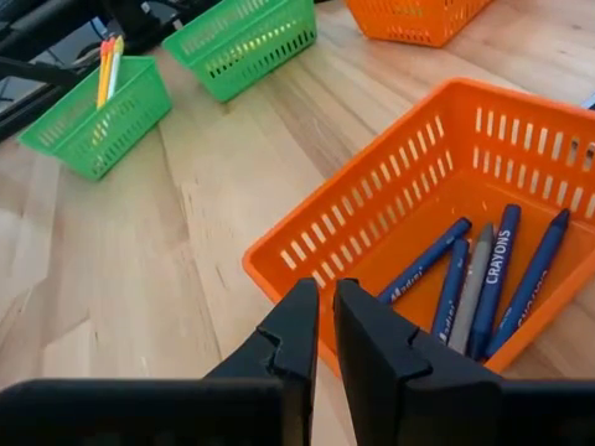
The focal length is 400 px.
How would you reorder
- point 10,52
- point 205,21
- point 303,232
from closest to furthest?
point 303,232 → point 205,21 → point 10,52

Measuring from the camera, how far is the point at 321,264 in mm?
219

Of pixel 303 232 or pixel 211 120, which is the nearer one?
pixel 303 232

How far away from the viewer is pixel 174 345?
251mm

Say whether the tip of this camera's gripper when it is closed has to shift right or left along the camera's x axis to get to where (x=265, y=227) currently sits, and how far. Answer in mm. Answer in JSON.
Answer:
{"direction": "left", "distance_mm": 31}

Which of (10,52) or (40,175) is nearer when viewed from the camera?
(40,175)

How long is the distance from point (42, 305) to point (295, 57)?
338mm

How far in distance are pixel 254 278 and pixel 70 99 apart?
42.0 cm

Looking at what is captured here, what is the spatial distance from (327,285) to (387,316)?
145 mm

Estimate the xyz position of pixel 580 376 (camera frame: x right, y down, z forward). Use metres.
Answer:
(0.115, 0.062, 0.163)

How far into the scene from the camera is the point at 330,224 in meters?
0.21

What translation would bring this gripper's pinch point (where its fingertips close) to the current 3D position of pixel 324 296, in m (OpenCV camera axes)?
(0.006, 0.022, 0.115)

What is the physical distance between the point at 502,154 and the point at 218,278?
0.618 ft

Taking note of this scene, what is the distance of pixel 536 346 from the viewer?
176 millimetres

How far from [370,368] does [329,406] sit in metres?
0.13

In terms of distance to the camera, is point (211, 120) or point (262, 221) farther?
point (211, 120)

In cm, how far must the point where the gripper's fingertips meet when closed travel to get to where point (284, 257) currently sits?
9.9

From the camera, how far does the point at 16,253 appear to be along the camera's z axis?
1.313ft

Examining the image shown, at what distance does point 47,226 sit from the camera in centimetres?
41.2

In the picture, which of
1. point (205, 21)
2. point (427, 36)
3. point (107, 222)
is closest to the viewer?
point (427, 36)

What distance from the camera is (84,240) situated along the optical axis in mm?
365

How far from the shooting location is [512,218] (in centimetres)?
20.7

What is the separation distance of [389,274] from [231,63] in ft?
0.93

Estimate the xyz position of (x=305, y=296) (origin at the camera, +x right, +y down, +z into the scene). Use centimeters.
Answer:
(0.2, 1.7, 9.2)

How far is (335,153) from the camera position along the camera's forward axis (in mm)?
308

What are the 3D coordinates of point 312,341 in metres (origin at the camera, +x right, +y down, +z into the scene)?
(0.003, 0.021, 0.071)

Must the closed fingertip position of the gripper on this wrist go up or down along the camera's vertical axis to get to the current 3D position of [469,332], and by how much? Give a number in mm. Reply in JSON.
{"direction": "down", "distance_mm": 31}
